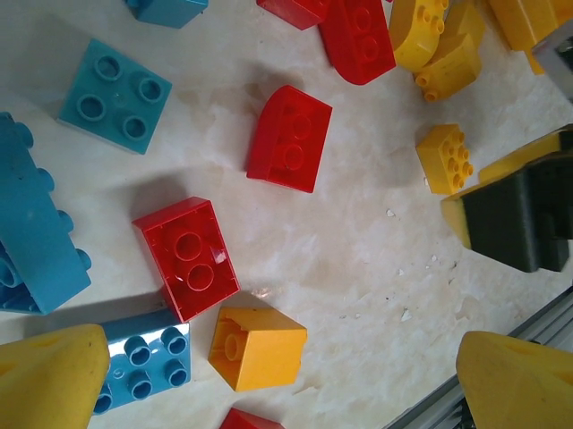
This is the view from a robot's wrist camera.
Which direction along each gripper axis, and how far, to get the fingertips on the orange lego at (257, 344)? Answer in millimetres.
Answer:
left: 13 millimetres, then down: 60 millimetres, then forward: 59 millimetres
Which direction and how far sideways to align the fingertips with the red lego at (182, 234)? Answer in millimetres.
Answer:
left: 44 millimetres
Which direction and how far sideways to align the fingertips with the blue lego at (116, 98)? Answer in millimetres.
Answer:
left: 63 millimetres
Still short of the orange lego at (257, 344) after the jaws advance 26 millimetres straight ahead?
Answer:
yes
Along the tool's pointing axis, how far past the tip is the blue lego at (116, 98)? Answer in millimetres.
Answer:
68 millimetres
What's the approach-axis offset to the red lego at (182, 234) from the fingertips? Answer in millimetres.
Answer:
64 millimetres
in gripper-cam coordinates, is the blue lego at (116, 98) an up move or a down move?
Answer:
up
